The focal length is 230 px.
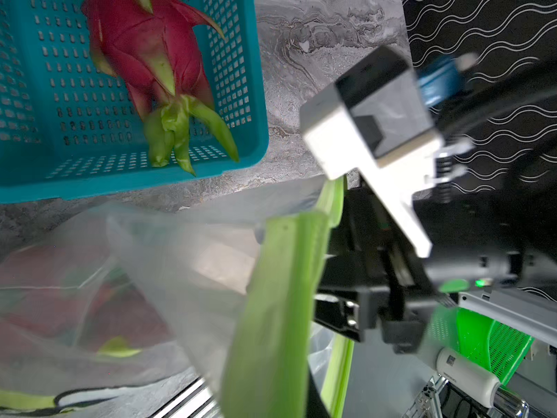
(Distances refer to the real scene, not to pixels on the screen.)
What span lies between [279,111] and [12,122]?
1.063ft

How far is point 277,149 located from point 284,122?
0.046 meters

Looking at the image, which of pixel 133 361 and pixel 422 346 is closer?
pixel 133 361

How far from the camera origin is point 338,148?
0.092 metres

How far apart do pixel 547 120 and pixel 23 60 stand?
0.818 m

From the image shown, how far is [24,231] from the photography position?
0.273m

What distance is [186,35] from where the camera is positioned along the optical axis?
248 millimetres

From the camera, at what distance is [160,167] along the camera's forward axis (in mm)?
238

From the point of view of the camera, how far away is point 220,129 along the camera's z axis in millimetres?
258

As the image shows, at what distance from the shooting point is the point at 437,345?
709 millimetres

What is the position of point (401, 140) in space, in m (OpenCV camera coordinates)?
(0.048, -0.025, 0.088)

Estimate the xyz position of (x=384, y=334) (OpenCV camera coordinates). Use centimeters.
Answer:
(3.9, 4.3, 8.7)

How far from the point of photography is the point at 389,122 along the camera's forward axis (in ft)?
0.277

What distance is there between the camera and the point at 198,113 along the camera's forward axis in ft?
0.853

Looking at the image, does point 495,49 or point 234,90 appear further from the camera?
point 495,49

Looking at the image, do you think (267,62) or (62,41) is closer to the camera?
(62,41)

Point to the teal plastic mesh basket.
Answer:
(1,108)

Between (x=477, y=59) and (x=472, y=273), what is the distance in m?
0.566
